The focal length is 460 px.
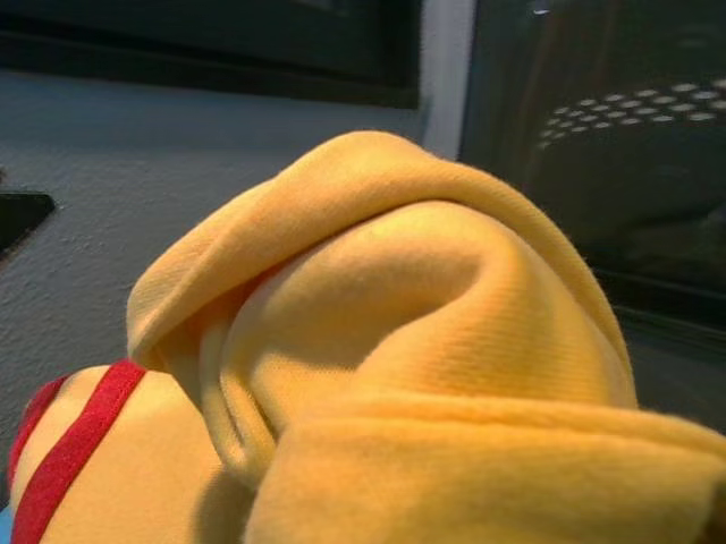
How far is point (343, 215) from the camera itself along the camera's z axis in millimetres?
64

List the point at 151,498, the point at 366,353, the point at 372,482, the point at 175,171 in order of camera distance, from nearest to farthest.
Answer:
the point at 372,482, the point at 366,353, the point at 151,498, the point at 175,171

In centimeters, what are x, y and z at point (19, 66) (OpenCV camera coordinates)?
(-24.0, -14.0, 32.3)

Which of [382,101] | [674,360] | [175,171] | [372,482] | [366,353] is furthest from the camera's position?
[382,101]

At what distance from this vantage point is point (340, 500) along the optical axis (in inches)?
1.86

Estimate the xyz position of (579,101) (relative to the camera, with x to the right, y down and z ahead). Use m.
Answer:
(0.163, -0.124, 0.346)

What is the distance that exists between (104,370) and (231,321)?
0.106m

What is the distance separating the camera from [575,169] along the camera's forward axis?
35.4 centimetres

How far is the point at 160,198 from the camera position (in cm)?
40.5

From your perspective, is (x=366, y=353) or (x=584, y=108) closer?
(x=366, y=353)

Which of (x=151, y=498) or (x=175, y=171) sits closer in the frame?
(x=151, y=498)

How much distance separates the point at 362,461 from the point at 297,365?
2.4 centimetres

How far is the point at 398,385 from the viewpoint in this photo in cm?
5.4

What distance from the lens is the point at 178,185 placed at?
414 millimetres

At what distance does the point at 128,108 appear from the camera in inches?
14.84

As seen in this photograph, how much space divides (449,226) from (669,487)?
0.036 metres

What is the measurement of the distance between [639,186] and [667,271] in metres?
0.063

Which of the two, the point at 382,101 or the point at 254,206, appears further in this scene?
the point at 382,101

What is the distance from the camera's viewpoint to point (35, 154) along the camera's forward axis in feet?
1.110

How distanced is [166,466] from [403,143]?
0.095m

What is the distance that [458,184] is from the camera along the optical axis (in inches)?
2.58

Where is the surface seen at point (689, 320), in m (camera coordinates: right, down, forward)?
(0.219, 0.036, 0.308)

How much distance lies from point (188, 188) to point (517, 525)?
0.425 m
